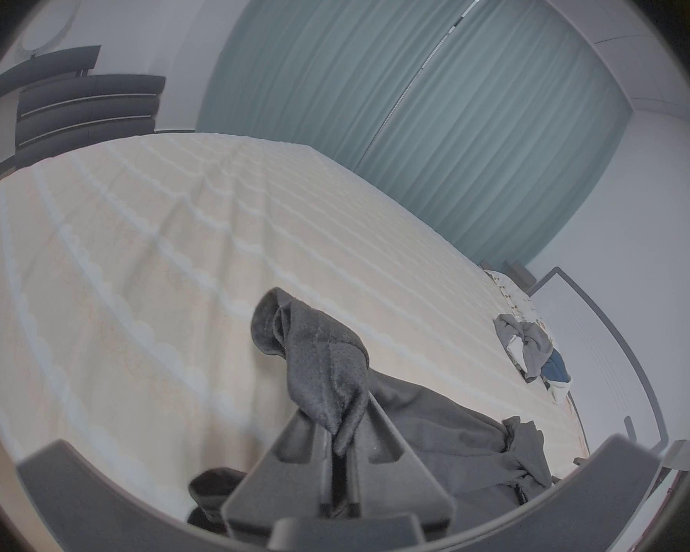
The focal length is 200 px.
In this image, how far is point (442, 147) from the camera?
121.6cm

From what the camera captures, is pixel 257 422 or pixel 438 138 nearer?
pixel 257 422

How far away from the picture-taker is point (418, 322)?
318 mm

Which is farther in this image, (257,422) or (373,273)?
(373,273)

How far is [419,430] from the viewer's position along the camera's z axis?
0.551ft

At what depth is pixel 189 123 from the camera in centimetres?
128.2

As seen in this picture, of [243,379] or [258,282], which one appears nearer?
[243,379]

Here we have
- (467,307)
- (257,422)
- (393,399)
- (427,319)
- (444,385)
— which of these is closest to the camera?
(257,422)

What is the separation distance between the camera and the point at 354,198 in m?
0.663

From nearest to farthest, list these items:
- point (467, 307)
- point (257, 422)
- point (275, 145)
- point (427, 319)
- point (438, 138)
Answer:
point (257, 422) → point (427, 319) → point (467, 307) → point (275, 145) → point (438, 138)

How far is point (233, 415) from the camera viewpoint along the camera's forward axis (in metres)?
0.106

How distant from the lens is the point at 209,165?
12.65 inches

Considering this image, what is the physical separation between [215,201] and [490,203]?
176.3 centimetres

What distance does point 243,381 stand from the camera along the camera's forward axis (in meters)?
0.127

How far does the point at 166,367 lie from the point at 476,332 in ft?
1.850

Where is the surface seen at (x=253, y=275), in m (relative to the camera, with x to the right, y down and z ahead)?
(-0.099, -0.001, 0.205)

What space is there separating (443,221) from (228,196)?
5.173 feet

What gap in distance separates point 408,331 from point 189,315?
0.274m

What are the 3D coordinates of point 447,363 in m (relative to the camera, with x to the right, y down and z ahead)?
(0.163, 0.138, 0.281)

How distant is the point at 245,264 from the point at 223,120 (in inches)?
79.81

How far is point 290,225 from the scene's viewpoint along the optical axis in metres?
0.317

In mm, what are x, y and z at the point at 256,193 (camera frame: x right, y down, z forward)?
(-161, -152, 333)

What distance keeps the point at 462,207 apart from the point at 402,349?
61.21 inches
